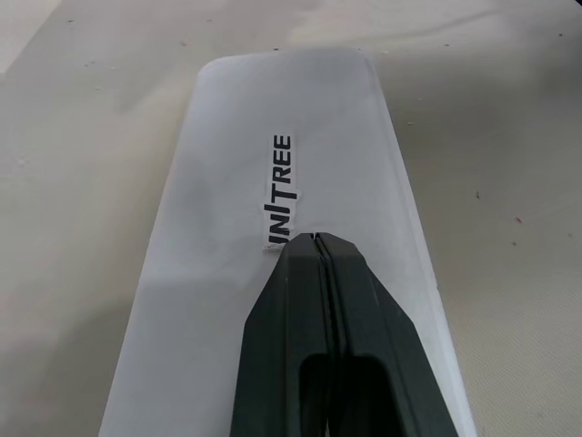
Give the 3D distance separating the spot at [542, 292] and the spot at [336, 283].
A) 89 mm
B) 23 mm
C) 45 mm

A

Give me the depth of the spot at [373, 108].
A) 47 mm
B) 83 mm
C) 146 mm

C

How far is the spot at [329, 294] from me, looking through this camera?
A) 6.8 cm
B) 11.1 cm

A

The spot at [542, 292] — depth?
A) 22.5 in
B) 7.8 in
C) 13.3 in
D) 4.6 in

D

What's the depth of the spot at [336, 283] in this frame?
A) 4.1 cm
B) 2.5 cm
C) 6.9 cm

C

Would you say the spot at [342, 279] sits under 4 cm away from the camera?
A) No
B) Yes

A

